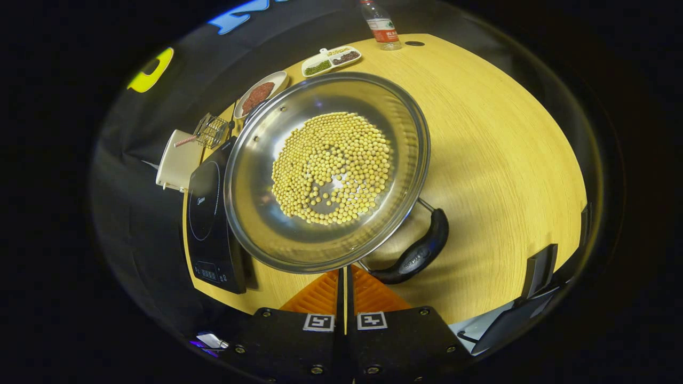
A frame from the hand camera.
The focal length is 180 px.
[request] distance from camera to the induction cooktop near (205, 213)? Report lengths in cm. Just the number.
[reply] 27.3
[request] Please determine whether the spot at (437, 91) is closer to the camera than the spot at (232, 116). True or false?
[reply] True.
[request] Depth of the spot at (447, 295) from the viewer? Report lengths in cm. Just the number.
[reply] 13.8
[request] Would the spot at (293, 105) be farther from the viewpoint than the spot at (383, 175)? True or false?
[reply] True.
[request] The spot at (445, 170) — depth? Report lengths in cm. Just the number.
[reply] 17.9
